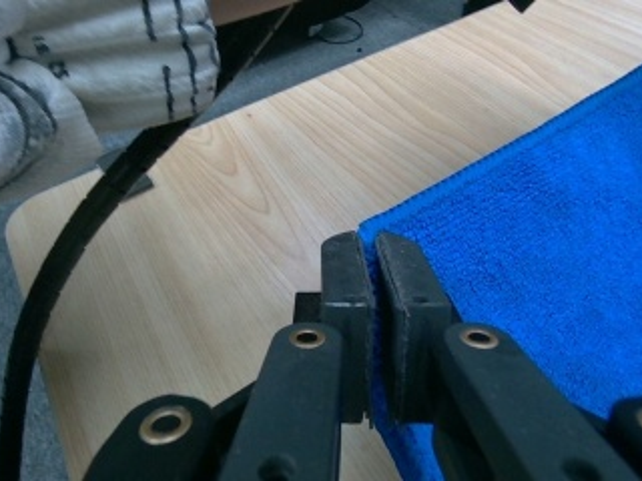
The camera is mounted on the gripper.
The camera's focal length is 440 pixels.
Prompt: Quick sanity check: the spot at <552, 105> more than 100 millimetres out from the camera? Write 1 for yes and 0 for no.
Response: 1

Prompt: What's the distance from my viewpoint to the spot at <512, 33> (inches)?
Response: 14.0 inches

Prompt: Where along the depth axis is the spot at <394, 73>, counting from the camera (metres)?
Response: 0.329 metres

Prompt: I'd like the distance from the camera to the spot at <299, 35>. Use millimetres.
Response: 1526 millimetres

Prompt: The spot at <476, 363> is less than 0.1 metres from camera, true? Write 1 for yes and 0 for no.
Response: 1

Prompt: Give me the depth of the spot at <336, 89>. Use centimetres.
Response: 31.9 centimetres

